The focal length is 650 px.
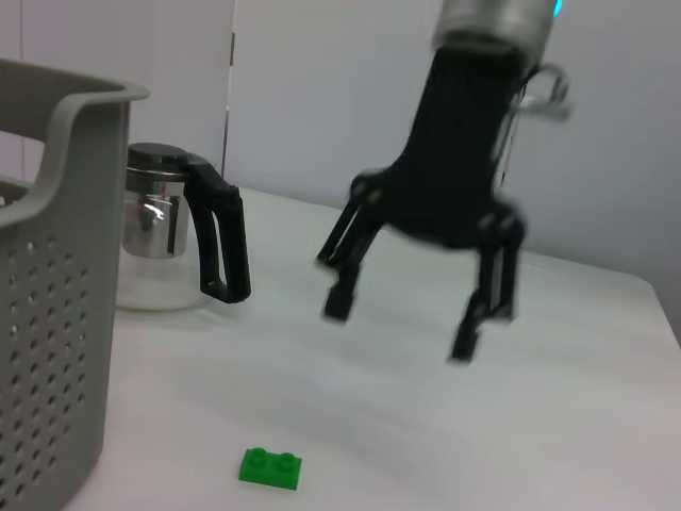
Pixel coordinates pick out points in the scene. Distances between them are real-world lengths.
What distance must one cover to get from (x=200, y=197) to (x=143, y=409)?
6.50 inches

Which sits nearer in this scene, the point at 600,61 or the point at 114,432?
the point at 114,432

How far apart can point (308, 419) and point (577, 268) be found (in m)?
0.512

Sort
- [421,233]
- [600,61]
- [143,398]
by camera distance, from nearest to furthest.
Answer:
[421,233] < [143,398] < [600,61]

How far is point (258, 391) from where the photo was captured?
43.2 cm

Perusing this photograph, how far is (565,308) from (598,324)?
0.038 meters

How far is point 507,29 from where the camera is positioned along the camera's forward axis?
0.312 m

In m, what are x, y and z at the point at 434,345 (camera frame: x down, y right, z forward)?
(0.071, 0.085, 0.539)

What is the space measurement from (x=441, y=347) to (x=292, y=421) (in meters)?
0.176

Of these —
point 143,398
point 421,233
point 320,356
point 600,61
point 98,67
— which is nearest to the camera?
point 421,233

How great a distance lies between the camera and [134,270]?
51.6 cm

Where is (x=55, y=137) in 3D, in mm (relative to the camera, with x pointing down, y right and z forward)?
(-43, -98, 232)

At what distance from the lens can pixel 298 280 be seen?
2.060 ft

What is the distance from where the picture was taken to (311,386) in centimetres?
44.7

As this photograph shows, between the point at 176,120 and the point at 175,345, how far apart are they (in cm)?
40.8

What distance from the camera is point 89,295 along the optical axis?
0.920ft

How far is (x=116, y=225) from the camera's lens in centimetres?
29.0

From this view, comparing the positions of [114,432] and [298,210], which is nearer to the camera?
[114,432]

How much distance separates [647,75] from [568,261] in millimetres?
239

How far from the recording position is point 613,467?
0.410m

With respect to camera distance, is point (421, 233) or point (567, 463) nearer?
point (421, 233)

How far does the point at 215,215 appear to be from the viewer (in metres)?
0.490

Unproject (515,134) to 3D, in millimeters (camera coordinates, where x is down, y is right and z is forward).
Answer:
(-160, 233, 832)
